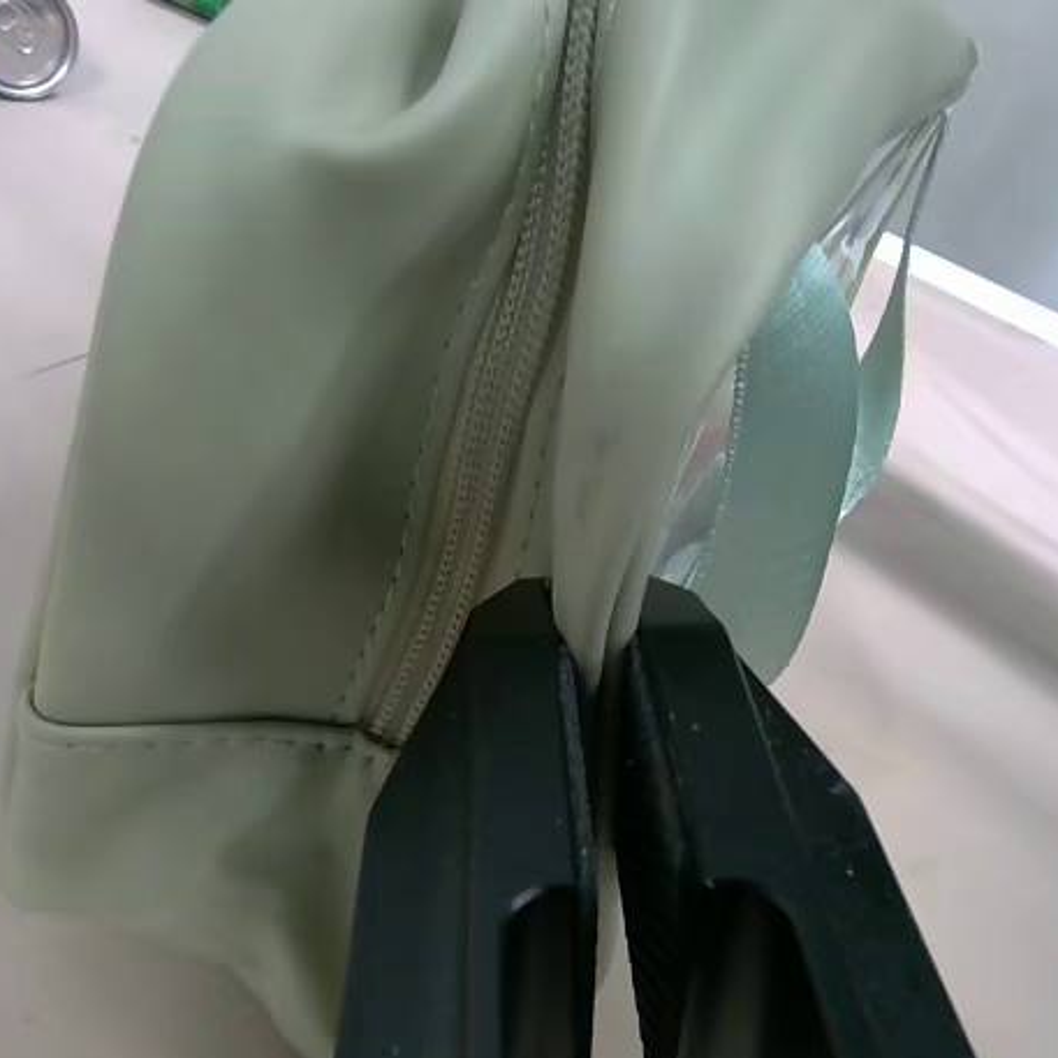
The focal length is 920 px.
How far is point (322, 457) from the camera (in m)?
0.092
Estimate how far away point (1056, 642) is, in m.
0.317
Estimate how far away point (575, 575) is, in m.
0.080
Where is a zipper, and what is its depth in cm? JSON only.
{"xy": [517, 341], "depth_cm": 8.9}
